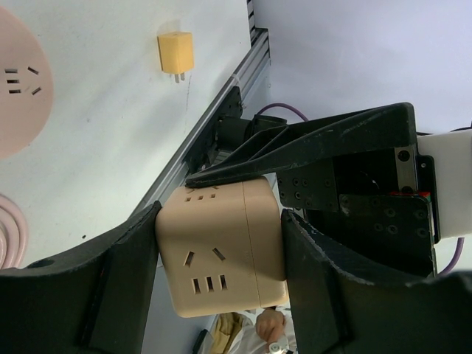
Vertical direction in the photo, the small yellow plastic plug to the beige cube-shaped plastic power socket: down.
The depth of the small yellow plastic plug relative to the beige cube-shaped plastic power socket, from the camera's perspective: farther.
